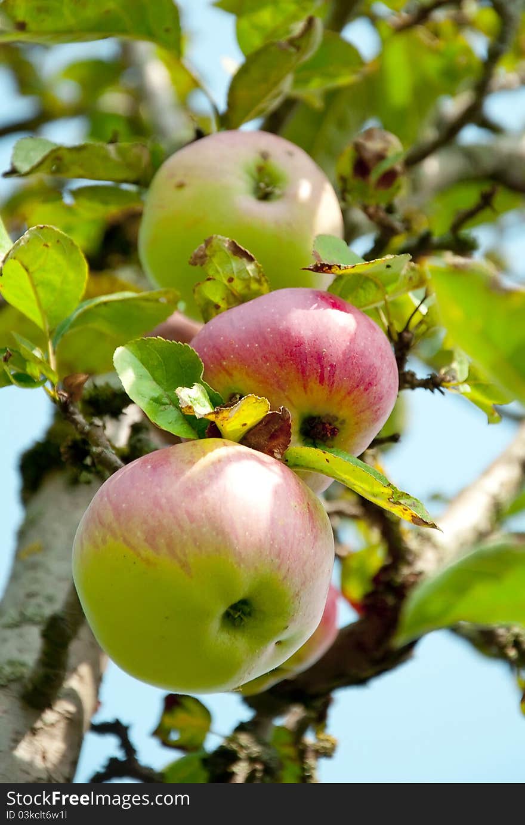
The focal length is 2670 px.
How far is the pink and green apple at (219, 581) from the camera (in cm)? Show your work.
Opposite edges: (72, 561), (334, 561)
Real size ≈ 7.6 cm
Size in pixels = 334 − 72 = 262 px
Depth = focal length × real size / size in pixels = 2670 × 7.6 / 262 = 77.5 cm
